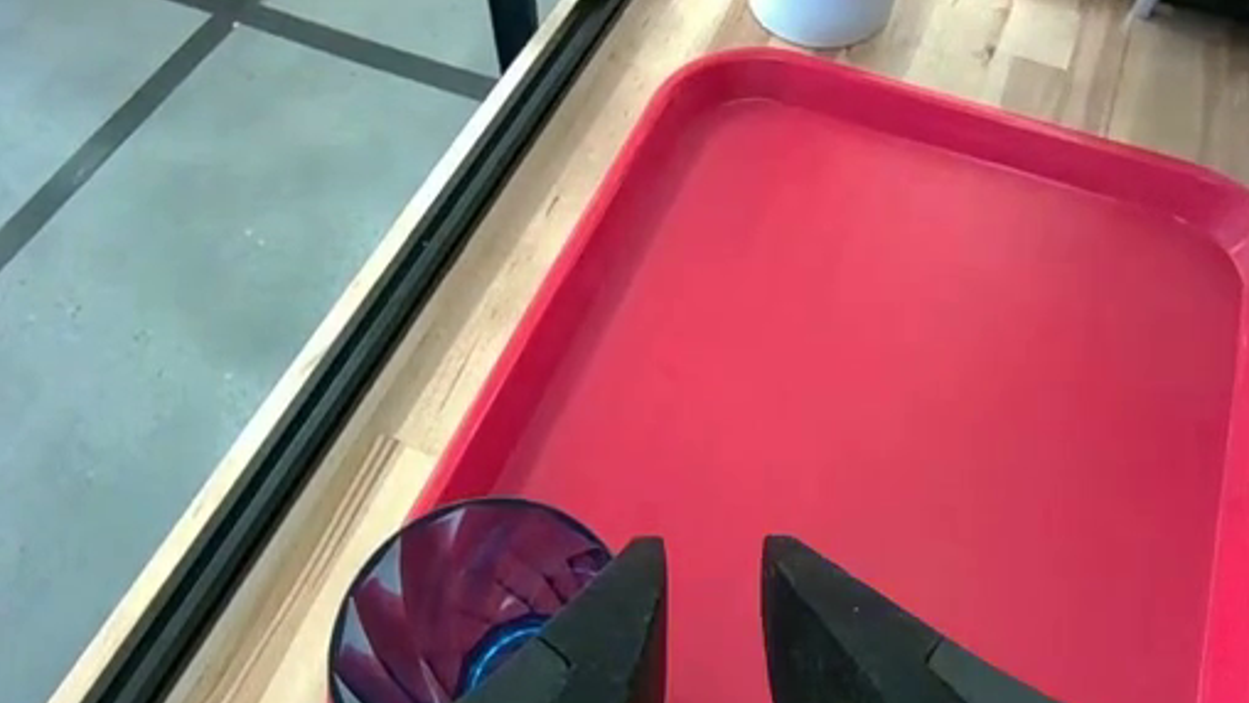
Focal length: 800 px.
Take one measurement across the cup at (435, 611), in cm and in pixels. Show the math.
Actual span ~ 8.0 cm
Edges: (333, 702), (552, 508)
Apparent span = sqrt((552 - 333)**2 + (702 - 508)**2) = 293 px
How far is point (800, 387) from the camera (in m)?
0.395
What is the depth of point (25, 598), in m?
1.216
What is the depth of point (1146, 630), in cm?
34.1
